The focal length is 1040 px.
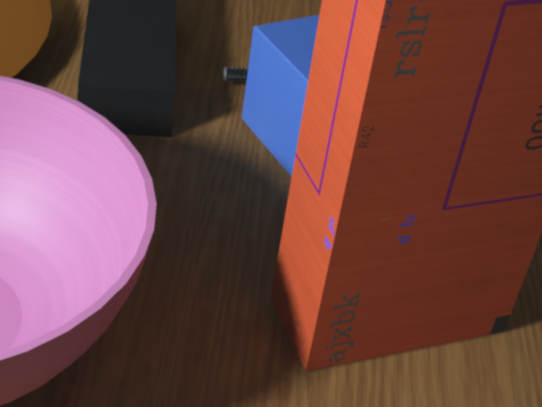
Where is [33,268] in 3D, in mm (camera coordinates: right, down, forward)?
(-96, 26, 420)

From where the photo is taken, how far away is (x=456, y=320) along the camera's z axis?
1.366 feet

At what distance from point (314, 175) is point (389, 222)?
32 millimetres

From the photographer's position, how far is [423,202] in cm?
36.3

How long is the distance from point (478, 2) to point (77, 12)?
1.083 ft

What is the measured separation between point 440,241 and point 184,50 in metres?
0.243

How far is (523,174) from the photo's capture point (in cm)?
37.2

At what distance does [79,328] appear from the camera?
0.326 metres

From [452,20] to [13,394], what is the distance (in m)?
0.181

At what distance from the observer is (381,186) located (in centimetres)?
35.0

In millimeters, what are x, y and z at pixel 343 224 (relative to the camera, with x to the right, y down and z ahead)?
(25, 7, 356)

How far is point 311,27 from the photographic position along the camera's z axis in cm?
50.0

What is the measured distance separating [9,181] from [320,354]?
148 mm

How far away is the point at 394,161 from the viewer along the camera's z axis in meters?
0.345

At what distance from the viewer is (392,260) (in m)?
0.378

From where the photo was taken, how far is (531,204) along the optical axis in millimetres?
385

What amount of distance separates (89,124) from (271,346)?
0.372 ft

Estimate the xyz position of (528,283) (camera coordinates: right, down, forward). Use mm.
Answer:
(115, 35, 460)
